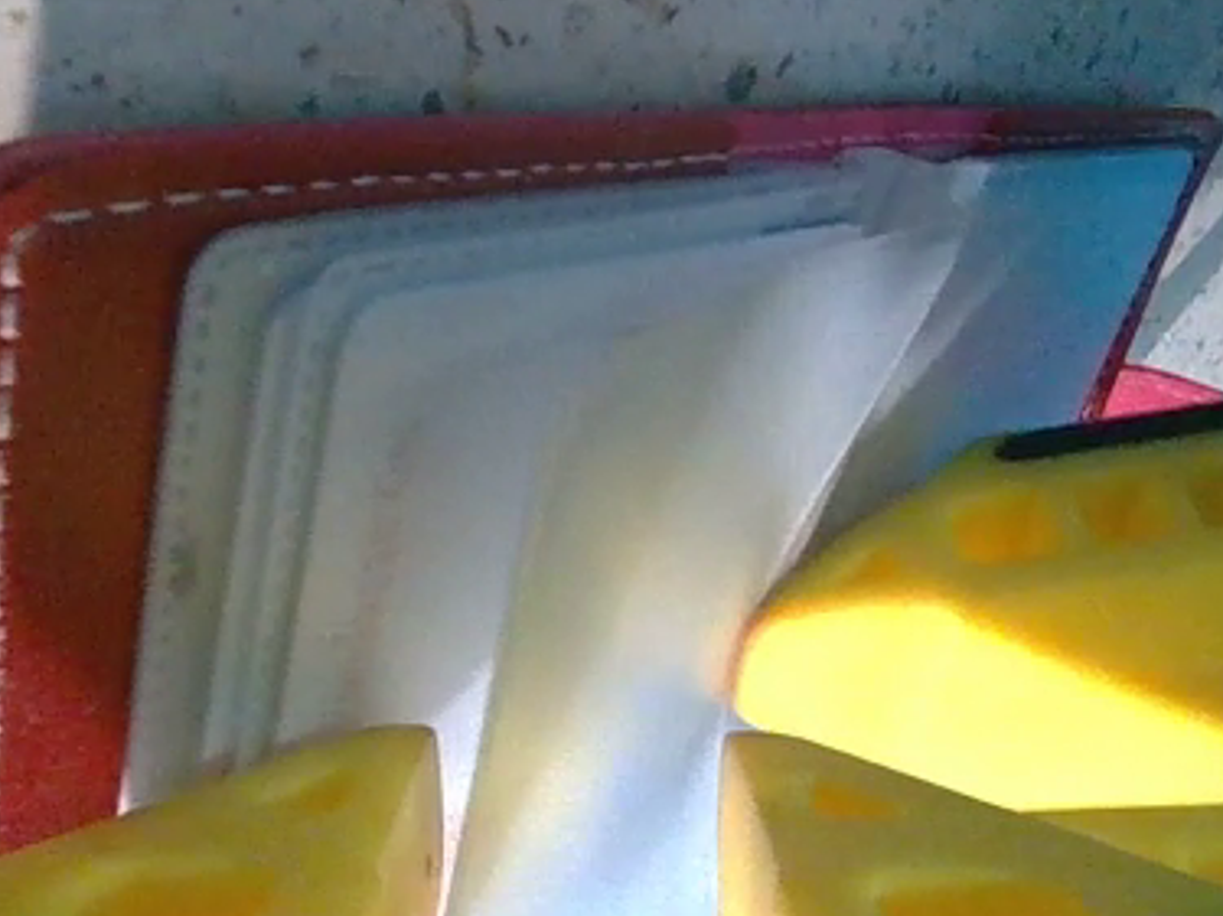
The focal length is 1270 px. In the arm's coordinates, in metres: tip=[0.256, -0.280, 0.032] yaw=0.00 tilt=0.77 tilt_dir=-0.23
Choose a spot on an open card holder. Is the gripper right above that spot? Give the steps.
Open card holder: at (57, 464)
Going straight down, the gripper lands at: (479, 703)
Gap right in the picture: about -0.024 m
Gap up in the picture: about 0.039 m
Picture right, in the arm's axes = (cos(yaw), sin(yaw)) = (cos(0.00), sin(0.00)) = (1.000, 0.000)
Picture up, in the arm's axes = (-sin(yaw), cos(yaw)) = (0.000, 1.000)
Move = gap right * picture right + gap up * picture up = -0.024 * (1.000, 0.000) + 0.039 * (0.000, 1.000) = (-0.024, 0.039) m
Goal = tip + move = (0.256, -0.280) + (-0.024, 0.039) = (0.232, -0.241) m
Length of the move = sqrt((-0.024)^2 + 0.039^2) = 0.046 m
Lined up (within 0.02 m)? 0.046 >= 0.02, so no
